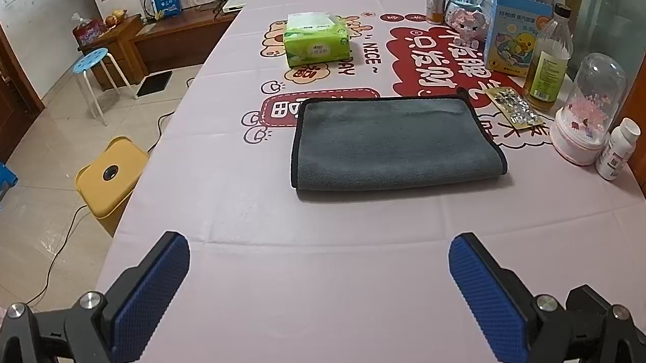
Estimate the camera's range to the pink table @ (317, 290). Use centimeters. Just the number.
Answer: 32.1
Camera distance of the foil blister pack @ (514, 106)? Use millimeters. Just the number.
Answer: 479
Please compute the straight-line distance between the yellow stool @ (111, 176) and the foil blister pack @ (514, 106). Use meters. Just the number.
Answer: 1.168
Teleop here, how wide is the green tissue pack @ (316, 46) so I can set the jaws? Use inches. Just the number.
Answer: 5.3
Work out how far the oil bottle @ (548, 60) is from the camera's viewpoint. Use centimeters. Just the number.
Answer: 40.7
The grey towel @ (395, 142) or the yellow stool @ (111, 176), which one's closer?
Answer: grey towel
